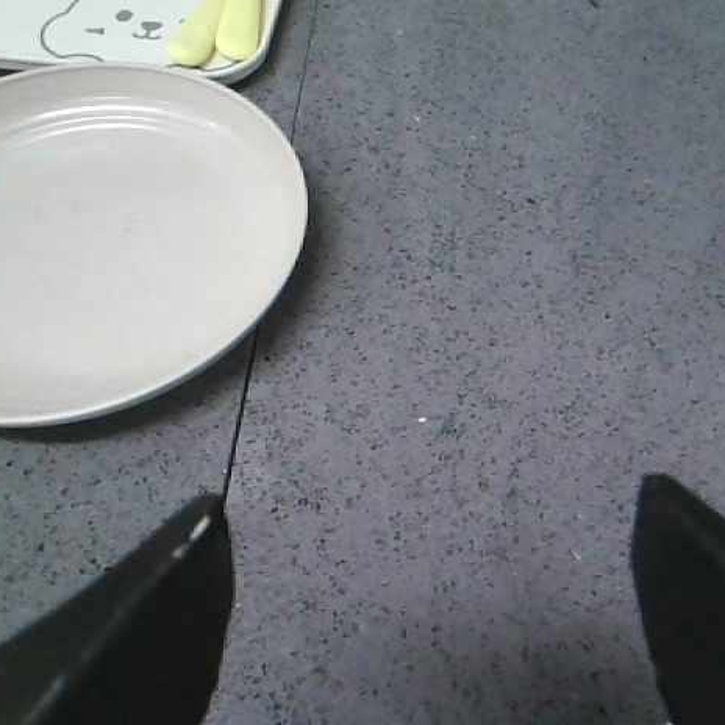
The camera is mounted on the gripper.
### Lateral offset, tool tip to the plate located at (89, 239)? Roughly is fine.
6 inches to the left.

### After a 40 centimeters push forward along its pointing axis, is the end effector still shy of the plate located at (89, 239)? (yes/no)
No.

